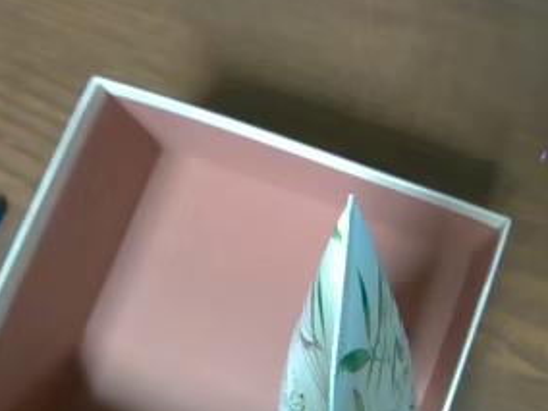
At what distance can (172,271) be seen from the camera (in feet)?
1.16

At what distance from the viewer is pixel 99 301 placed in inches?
14.00

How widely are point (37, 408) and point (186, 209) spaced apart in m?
0.13

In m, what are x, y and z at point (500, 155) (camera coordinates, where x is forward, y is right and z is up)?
(0.342, 0.127, 0.028)

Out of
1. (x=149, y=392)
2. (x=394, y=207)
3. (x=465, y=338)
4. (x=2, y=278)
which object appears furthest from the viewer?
(x=149, y=392)

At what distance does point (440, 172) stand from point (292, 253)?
9.4cm

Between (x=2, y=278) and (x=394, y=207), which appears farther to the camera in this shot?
(x=394, y=207)

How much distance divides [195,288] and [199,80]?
4.85 inches

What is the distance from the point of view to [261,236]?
1.151 ft

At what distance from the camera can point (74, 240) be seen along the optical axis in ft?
1.01

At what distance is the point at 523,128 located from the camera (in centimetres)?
34.4

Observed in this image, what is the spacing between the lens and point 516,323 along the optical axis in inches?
12.55

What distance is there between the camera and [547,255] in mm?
325

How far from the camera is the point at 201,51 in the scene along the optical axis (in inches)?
15.15

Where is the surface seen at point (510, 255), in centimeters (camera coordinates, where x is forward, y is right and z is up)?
(32.8, 12.8, -2.7)

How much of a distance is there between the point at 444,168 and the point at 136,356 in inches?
7.85

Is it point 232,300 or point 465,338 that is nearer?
point 465,338

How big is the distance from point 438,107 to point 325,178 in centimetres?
10.4

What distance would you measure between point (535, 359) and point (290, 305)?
0.13 meters

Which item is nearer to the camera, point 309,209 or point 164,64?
point 309,209

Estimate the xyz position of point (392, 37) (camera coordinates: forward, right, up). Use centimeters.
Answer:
(36.9, 7.0, 9.7)

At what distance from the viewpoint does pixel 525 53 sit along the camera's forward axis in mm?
354

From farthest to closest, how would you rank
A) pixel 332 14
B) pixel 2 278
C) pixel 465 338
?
pixel 332 14 > pixel 2 278 > pixel 465 338
